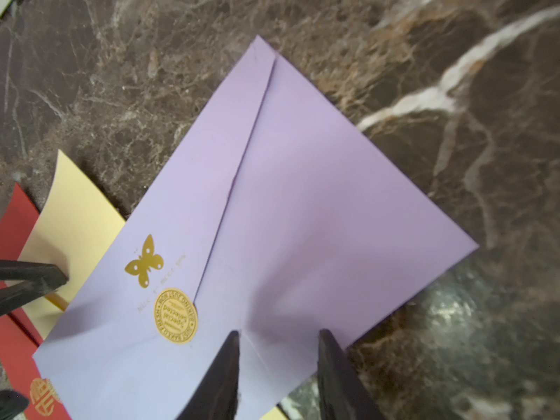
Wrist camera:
Does the end effector have to travel left to line up with the round gold seal seen at 176,318? (yes/no)
yes
Distance the end effector must still advance to come level with the round gold seal seen at 176,318? Use a full sentence.
The round gold seal seen at 176,318 lies ahead of the gripper tips, along the gripper axis, by 20 mm.
Robot, how far forward along the gripper's pointing direction is the lavender envelope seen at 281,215 from your fingertips? Use a full sentence.
Moving straight along its axis, the tool tip reaches the level of the lavender envelope after 25 mm.
Along the gripper frame's vertical axis, how far is the lavender envelope from where the gripper points? Use a full sentence.
From the hand camera's perspective, the lavender envelope is offset from the gripper centerline by 42 mm up.
